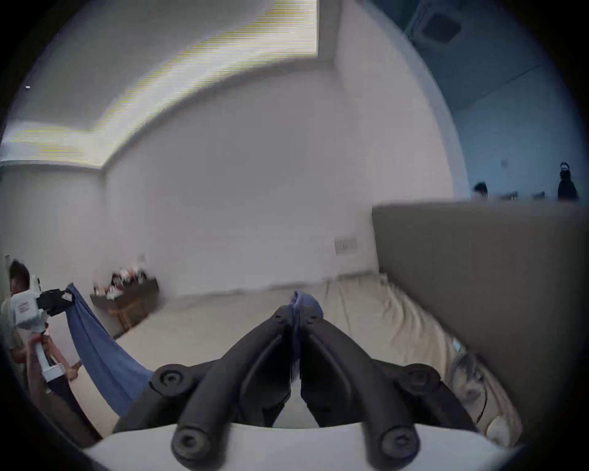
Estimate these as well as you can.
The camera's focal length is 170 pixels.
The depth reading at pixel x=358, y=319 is 0.8m.
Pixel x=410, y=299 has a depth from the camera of 0.8m.
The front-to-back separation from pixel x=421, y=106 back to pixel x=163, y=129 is 0.8m.
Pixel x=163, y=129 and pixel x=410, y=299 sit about 2.6m from each other.
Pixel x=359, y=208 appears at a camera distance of 1.3m.
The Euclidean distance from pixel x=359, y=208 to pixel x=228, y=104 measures 1.5m.
